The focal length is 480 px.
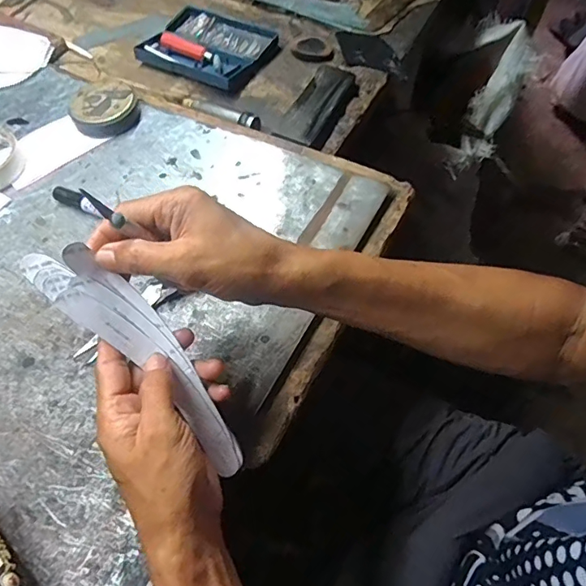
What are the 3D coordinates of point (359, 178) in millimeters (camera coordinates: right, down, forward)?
(69, -118, 490)

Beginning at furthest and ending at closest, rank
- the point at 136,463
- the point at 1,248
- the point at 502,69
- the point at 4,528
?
the point at 502,69
the point at 1,248
the point at 4,528
the point at 136,463

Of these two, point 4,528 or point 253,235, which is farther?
point 4,528

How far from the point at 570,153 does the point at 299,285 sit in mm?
1780

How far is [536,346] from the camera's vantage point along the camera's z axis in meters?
0.352

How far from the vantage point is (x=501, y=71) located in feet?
2.970

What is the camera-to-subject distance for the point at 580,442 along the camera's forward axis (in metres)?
1.303

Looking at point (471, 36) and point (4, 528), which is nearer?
point (4, 528)

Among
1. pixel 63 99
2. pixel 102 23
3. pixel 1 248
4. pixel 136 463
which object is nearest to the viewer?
pixel 136 463

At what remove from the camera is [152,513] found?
273 millimetres

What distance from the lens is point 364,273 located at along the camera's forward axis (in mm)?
323

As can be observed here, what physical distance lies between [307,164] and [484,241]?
139.2 cm

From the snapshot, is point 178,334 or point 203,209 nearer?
point 203,209

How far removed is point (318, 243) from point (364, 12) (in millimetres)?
509

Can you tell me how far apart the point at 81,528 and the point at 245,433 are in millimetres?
133

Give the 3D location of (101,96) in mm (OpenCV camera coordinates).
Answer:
(-223, -229, 557)

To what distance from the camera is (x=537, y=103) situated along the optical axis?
1.885 m

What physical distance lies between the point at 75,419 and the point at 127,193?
243mm

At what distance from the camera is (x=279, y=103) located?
609mm

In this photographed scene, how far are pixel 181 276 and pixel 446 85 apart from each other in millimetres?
945

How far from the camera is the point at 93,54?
678 mm

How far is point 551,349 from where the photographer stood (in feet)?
1.154

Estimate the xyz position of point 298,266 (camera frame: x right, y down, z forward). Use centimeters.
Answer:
(0.3, -1.7, 31.1)
